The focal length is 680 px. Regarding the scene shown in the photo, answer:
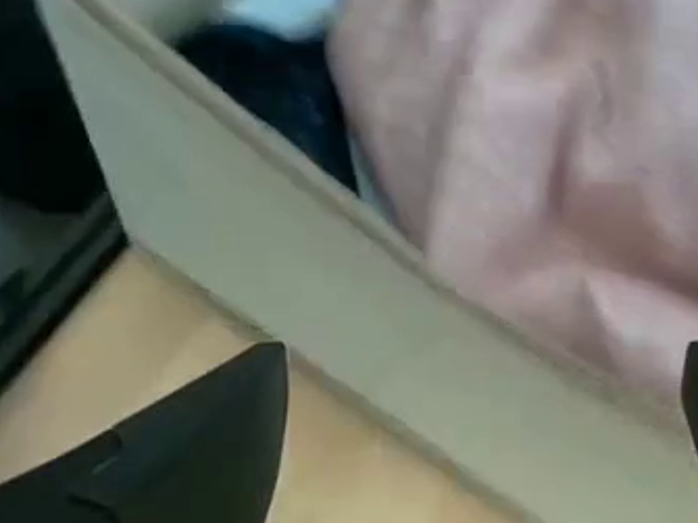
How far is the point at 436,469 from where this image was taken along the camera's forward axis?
310 millimetres

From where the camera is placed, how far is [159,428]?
0.252 ft

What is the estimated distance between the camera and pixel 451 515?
0.999ft

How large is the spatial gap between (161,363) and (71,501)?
10.16 inches

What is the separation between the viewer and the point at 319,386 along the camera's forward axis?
1.036ft

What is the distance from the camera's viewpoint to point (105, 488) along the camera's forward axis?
0.064m

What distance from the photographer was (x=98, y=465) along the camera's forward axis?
6.8 centimetres

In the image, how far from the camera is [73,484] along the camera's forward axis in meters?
0.065

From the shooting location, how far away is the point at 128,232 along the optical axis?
1.023 feet

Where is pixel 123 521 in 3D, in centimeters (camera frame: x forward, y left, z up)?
(6.3, 2.0, -2.3)

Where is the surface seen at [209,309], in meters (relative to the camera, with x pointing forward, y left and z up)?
(0.322, 0.063, -0.022)

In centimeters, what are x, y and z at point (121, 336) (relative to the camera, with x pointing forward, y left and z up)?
(31.4, 10.0, -3.4)

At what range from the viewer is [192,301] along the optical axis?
32.2 cm

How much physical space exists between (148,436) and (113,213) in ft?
0.881
